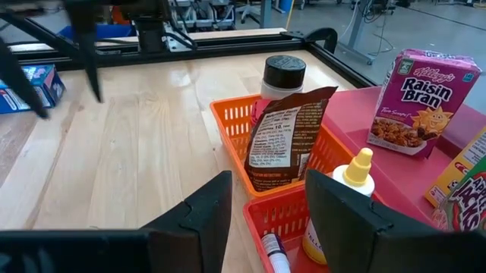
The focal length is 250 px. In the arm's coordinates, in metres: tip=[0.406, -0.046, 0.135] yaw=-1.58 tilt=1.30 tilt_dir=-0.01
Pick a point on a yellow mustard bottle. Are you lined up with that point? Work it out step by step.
Yellow mustard bottle: at (351, 175)
Where the gripper would land if lowered vertically: below the image
Gap right in the image ≈ 0.059 m
Gap up in the image ≈ 0.034 m
Image right, in the arm's axes = (cos(yaw), sin(yaw)) = (cos(-1.58), sin(-1.58)) = (-0.009, -1.000)
Image up, in the arm's axes = (-sin(yaw), cos(yaw)) = (1.000, -0.009)
Move = gap right × image right + gap up × image up = 0.059 × (-0.009, -1.000) + 0.034 × (1.000, -0.009) = (0.033, -0.059) m
New position = tip + move = (0.406, -0.046) + (0.033, -0.059) = (0.439, -0.105) m
Length of the move = √(0.033² + (-0.059)²) = 0.068 m
Lined up (within 0.02 m)? 0.068 ≥ 0.02, so no
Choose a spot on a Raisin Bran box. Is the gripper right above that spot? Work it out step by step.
Raisin Bran box: at (430, 78)
Where the gripper would land if lowered vertically: below the image
Gap right in the image ≈ 0.189 m
Gap up in the image ≈ 0.170 m
Image right, in the arm's axes = (cos(yaw), sin(yaw)) = (cos(-1.58), sin(-1.58)) = (-0.009, -1.000)
Image up, in the arm's axes = (-sin(yaw), cos(yaw)) = (1.000, -0.009)
Move = gap right × image right + gap up × image up = 0.189 × (-0.009, -1.000) + 0.170 × (1.000, -0.009) = (0.168, -0.191) m
New position = tip + move = (0.406, -0.046) + (0.168, -0.191) = (0.574, -0.237) m
Length of the move = √(0.168² + (-0.191)²) = 0.254 m
Lined up (within 0.02 m)? 0.254 ≥ 0.02, so no
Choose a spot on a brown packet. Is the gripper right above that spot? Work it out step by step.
Brown packet: at (285, 130)
Where the gripper would land if lowered vertically: below the image
Gap right in the image ≈ 0.026 m
Gap up in the image ≈ 0.100 m
Image right, in the arm's axes = (cos(yaw), sin(yaw)) = (cos(-1.58), sin(-1.58)) = (-0.009, -1.000)
Image up, in the arm's axes = (-sin(yaw), cos(yaw)) = (1.000, -0.009)
Move = gap right × image right + gap up × image up = 0.026 × (-0.009, -1.000) + 0.100 × (1.000, -0.009) = (0.100, -0.027) m
New position = tip + move = (0.406, -0.046) + (0.100, -0.027) = (0.506, -0.073) m
Length of the move = √(0.100² + (-0.027)²) = 0.104 m
Lined up (within 0.02 m)? 0.104 ≥ 0.02, so no
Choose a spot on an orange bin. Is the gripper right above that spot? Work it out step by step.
Orange bin: at (331, 155)
Where the gripper would land if lowered vertically: below the image
Gap right in the image ≈ 0.083 m
Gap up in the image ≈ 0.121 m
Image right, in the arm's axes = (cos(yaw), sin(yaw)) = (cos(-1.58), sin(-1.58)) = (-0.009, -1.000)
Image up, in the arm's axes = (-sin(yaw), cos(yaw)) = (1.000, -0.009)
Move = gap right × image right + gap up × image up = 0.083 × (-0.009, -1.000) + 0.121 × (1.000, -0.009) = (0.120, -0.084) m
New position = tip + move = (0.406, -0.046) + (0.120, -0.084) = (0.526, -0.130) m
Length of the move = √(0.120² + (-0.084)²) = 0.146 m
Lined up (within 0.02 m)? 0.146 ≥ 0.02, so no
